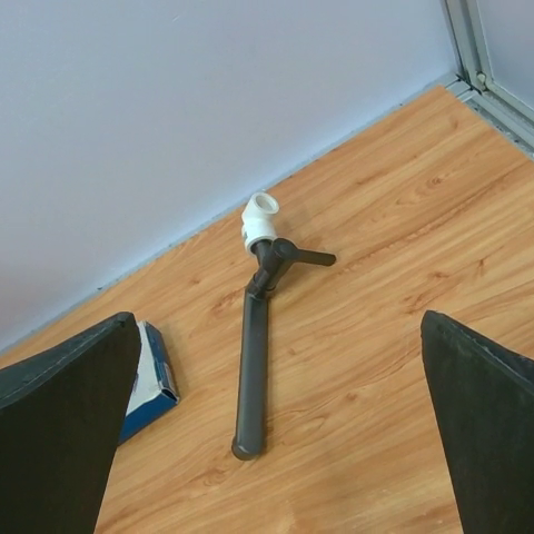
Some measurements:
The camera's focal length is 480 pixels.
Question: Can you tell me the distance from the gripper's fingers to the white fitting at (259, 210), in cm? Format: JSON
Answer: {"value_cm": 38.7}

